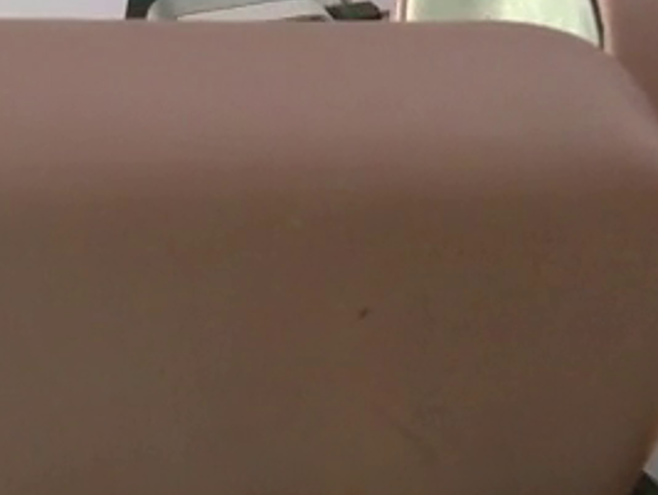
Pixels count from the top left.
<question>What's the range from the camera to point x=405, y=355?
A: 10 centimeters
B: 6 centimeters</question>
<answer>B</answer>
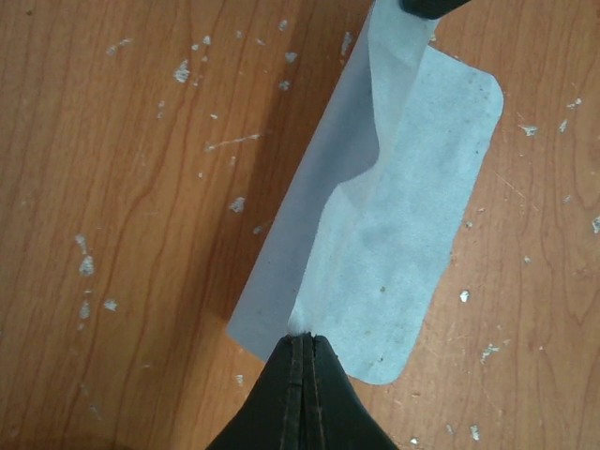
<question>What's the range from the camera to point x=511, y=347?
A: 29 centimeters
B: 8 centimeters
C: 16 centimeters
D: 56 centimeters</question>
<answer>C</answer>
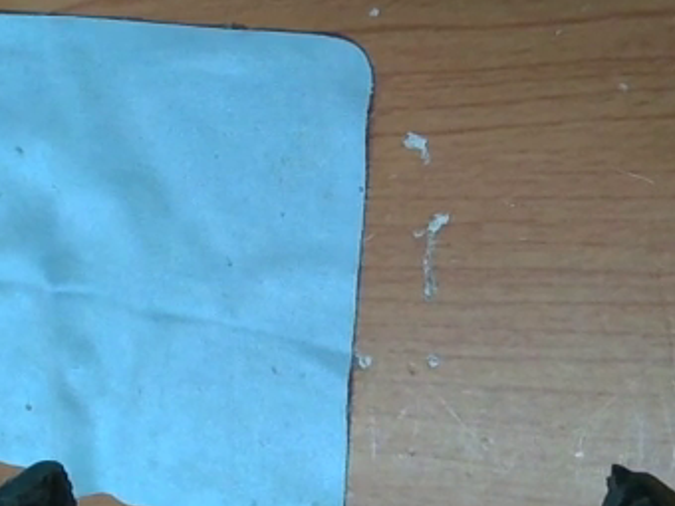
<question>What's the range from the camera to point x=350, y=10?
A: 3 centimeters
B: 16 centimeters
C: 5 centimeters
D: 9 centimeters</question>
<answer>B</answer>
